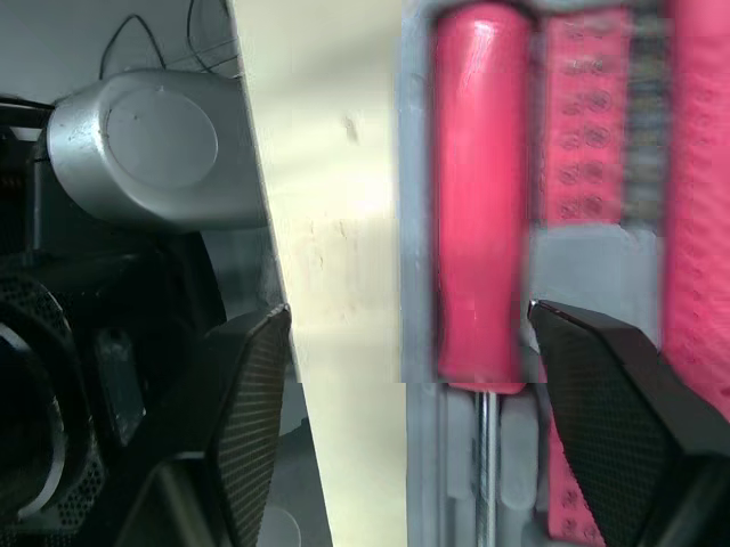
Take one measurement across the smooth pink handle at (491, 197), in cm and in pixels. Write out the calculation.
Real span ≈ 2.1 cm
Edges: (437, 197), (526, 198)
Span in pixels = √((526 - 437)² + (198 - 197)²) = 89 px
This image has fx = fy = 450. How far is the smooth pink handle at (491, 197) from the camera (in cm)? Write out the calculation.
Distance from the camera = focal length × real span / span in pixels = 450 × 2.1 / 89 = 10.6 cm
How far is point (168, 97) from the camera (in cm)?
23.3
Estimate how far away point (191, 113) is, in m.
0.237
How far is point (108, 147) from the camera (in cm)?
22.1
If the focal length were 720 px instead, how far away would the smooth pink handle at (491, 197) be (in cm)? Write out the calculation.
Distance from the camera = focal length × real span / span in pixels = 720 × 2.1 / 89 = 17.0 cm
